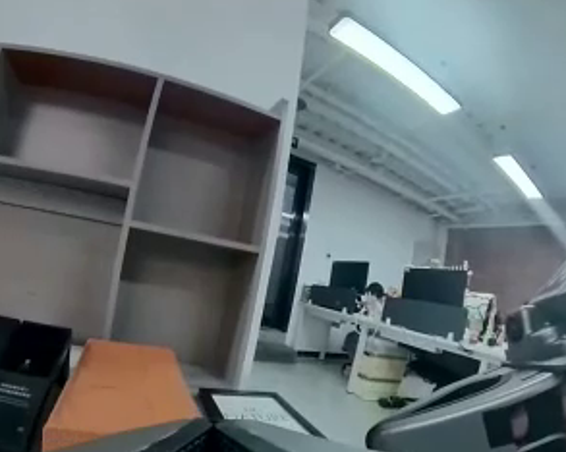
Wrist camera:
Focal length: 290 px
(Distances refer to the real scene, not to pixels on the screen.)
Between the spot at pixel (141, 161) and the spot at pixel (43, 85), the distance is 32.7 centimetres.
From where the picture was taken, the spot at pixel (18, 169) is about 36.2 centimetres away.
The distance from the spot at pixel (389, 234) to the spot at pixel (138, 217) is 459.5 centimetres.
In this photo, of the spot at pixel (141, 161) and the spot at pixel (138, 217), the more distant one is the spot at pixel (138, 217).
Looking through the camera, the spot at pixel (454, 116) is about 274.4 centimetres away.
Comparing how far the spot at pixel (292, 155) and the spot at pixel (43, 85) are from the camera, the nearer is the spot at pixel (43, 85).
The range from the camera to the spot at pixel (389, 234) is 469.5 centimetres.
